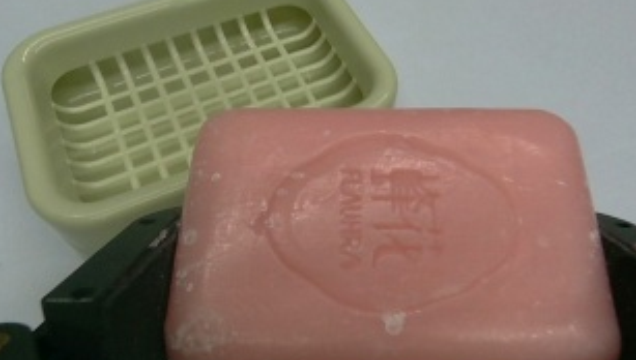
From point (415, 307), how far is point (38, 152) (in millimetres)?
125

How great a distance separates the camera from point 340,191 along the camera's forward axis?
78 millimetres

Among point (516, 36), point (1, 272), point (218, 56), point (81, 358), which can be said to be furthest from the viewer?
point (516, 36)

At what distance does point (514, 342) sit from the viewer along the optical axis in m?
0.066

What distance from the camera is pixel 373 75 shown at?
156 mm

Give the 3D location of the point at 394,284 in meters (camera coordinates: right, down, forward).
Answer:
(0.012, 0.017, 0.070)

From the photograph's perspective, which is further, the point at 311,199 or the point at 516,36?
the point at 516,36

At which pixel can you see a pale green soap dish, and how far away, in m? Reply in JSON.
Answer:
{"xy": [193, 81], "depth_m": 0.176}

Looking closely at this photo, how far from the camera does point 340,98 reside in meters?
0.167

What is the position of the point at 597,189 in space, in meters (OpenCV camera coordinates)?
(0.109, 0.004, 0.170)

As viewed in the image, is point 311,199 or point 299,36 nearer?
point 311,199

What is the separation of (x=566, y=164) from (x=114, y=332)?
79 mm

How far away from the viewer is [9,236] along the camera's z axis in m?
0.159

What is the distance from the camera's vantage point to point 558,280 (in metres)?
0.070

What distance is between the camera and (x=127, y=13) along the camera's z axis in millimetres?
168

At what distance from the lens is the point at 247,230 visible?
0.076 metres

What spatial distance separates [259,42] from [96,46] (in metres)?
0.061

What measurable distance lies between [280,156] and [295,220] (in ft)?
0.043
